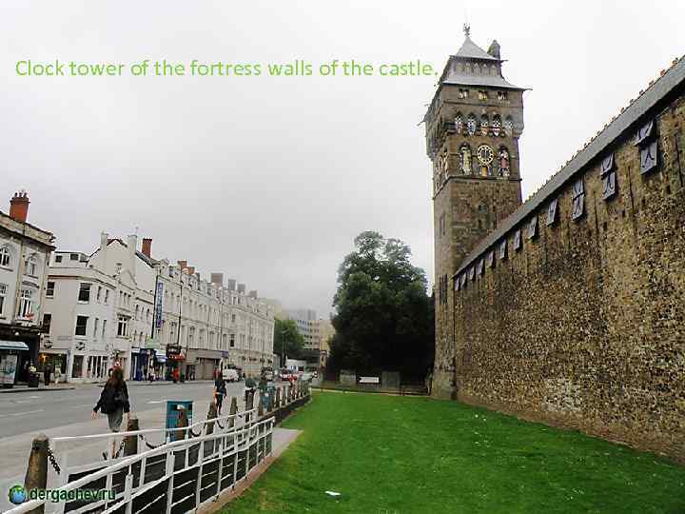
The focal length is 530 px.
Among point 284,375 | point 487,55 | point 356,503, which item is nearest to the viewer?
point 356,503

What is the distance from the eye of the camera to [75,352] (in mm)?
38562

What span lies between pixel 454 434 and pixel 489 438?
114 cm

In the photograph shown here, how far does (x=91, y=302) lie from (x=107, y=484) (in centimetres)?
3934

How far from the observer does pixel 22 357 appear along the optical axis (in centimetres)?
3328

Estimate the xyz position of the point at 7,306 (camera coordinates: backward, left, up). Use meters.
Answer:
(-31.94, 20.32, -2.97)

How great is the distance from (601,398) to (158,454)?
13.5 m

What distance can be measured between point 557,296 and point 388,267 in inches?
1439

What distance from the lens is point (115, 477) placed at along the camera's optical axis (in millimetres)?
4902

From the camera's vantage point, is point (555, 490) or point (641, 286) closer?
point (555, 490)

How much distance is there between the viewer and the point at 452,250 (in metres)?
38.2

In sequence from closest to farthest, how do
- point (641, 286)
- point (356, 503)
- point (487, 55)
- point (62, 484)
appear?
point (62, 484)
point (356, 503)
point (641, 286)
point (487, 55)

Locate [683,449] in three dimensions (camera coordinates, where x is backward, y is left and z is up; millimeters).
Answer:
(-11430, -7397, -4178)

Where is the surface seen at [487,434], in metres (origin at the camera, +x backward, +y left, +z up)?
(-16.30, -4.49, -5.49)

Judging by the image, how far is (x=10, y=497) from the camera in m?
3.45

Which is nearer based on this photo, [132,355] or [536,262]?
[536,262]

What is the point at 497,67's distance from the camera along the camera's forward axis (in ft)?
146

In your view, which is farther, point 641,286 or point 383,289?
point 383,289

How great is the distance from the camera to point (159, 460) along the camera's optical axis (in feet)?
19.0

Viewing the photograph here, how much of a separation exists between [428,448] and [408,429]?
161 inches

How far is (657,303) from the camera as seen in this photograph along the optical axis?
1268 centimetres

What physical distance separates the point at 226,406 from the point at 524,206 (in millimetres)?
18086

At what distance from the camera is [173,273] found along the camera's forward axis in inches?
2254
